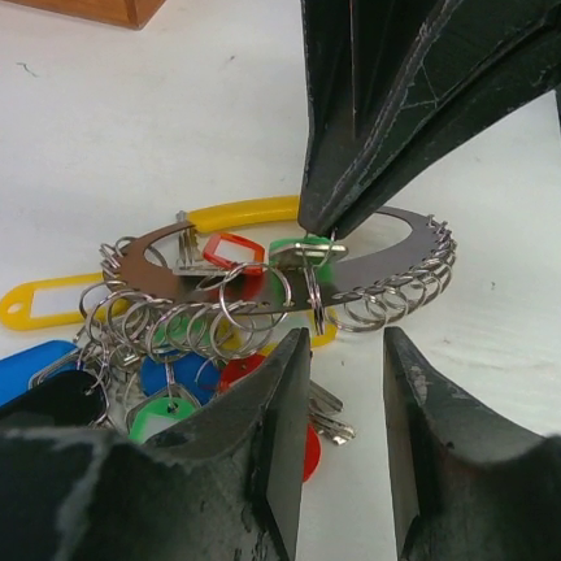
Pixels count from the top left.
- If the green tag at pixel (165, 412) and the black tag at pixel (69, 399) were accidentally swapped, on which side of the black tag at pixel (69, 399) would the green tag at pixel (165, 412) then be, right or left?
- Left.
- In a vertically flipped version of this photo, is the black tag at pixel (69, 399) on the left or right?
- Left.
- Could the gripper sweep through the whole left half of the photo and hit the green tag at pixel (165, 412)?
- Yes.
